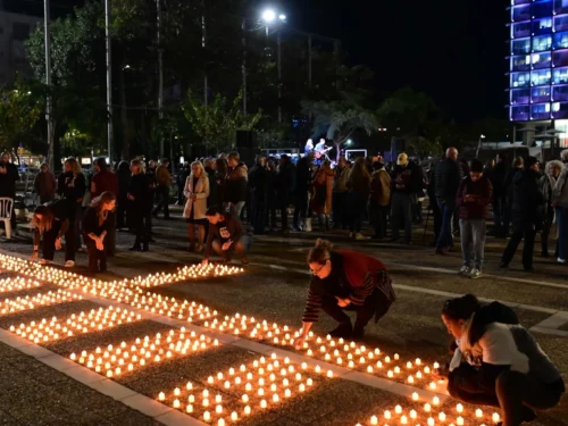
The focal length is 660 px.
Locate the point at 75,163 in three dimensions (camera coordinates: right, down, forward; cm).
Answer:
(-351, -84, 1103)

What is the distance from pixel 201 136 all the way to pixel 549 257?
25342 millimetres

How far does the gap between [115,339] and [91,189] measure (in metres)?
5.23

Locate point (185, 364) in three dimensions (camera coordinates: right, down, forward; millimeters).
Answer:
(-841, 1293, 5647)

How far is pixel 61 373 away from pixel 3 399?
0.66 meters

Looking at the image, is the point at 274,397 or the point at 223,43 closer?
the point at 274,397

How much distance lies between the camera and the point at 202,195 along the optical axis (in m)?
11.5

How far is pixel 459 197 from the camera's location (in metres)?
9.20

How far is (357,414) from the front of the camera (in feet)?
14.9

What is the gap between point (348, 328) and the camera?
634cm

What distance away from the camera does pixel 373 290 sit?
604cm

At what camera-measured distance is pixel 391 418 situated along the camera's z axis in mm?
4465

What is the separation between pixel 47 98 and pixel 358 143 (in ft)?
155

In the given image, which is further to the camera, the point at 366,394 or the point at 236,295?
the point at 236,295

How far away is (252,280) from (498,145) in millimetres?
58440

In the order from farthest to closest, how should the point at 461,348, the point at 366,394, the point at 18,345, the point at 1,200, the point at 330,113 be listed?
1. the point at 330,113
2. the point at 1,200
3. the point at 18,345
4. the point at 366,394
5. the point at 461,348

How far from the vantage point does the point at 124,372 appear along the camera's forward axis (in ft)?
17.9

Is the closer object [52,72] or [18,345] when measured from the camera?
[18,345]

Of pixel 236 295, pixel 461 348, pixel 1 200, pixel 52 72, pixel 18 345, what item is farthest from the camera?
pixel 52 72

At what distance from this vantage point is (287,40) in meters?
54.7

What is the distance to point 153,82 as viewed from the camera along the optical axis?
44.9 meters

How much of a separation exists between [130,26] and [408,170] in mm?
32237

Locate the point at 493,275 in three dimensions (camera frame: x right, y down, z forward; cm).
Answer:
(300, 89, 963)
